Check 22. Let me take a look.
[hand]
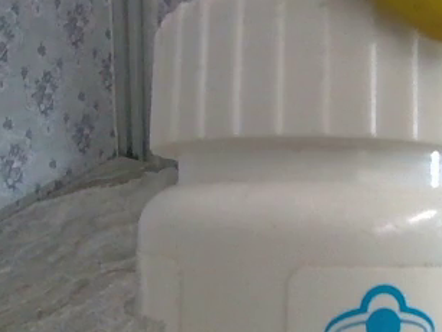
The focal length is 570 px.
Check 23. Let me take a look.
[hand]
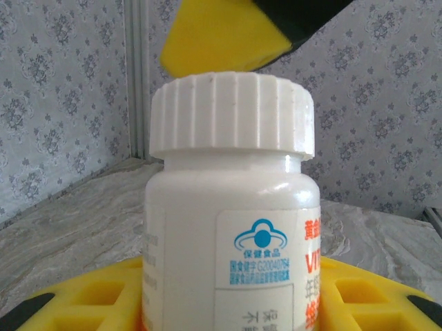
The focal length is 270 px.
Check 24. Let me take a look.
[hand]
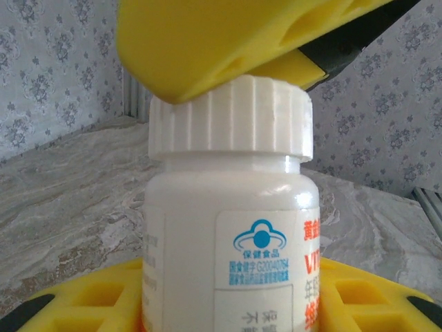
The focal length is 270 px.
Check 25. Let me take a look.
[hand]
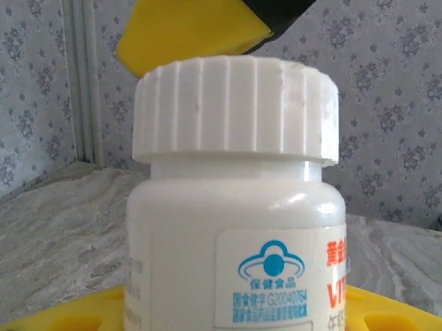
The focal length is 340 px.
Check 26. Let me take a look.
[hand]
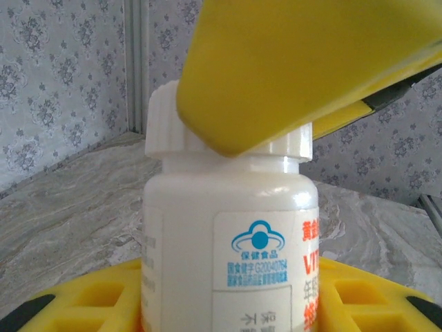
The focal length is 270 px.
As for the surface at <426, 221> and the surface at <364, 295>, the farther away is the surface at <426, 221>.
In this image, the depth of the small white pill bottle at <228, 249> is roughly 2.2 in.
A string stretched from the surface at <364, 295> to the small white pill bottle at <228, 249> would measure 1.7 in.
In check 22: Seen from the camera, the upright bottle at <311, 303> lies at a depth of 1.9 in.
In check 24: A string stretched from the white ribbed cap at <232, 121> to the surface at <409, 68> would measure 24.9 in.
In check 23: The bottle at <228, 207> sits 2.0 in from the camera.
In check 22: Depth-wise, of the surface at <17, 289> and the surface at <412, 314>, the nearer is the surface at <412, 314>.
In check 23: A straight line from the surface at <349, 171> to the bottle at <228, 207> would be 25.8 in long.
